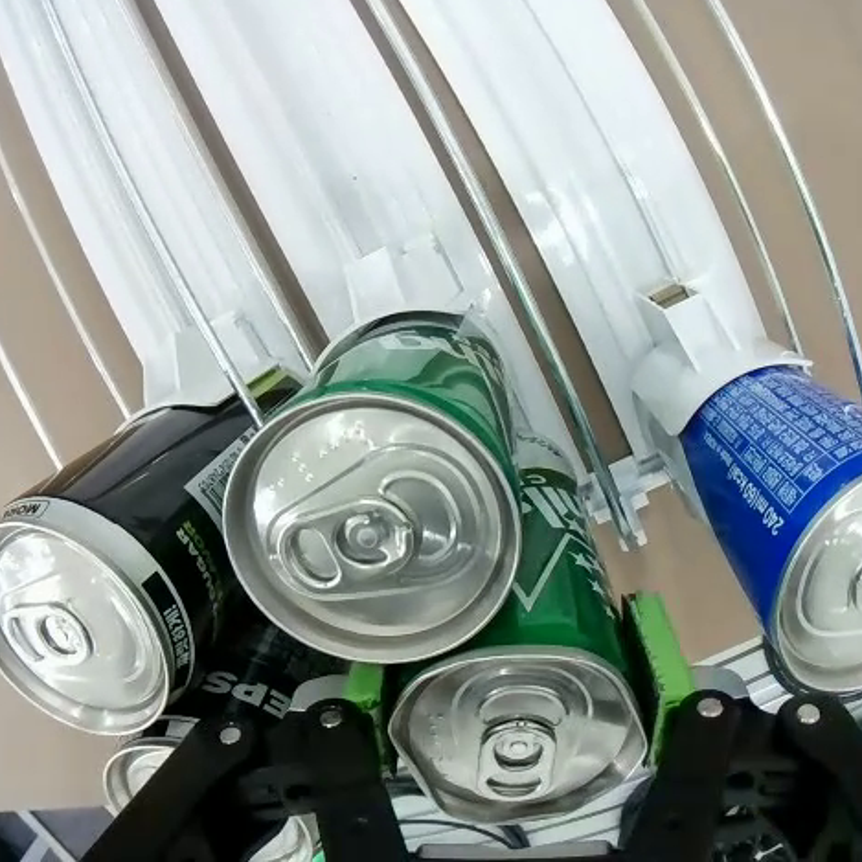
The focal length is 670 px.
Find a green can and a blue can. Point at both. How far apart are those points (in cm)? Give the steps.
Green can: at (372, 522), depth: about 10.8 cm
Blue can: at (850, 535), depth: about 10.1 cm
Gap in the image plane: about 8.5 cm
Depth gap = 10.8 - 10.1 = 0.7 cm
Distance = sqrt(gap in the image plane^2 + depth gap^2) = sqrt(8.5^2 + 0.7^2) = 8.5 cm
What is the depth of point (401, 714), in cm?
11.3
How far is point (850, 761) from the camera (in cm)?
7.5
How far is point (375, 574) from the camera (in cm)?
11.2
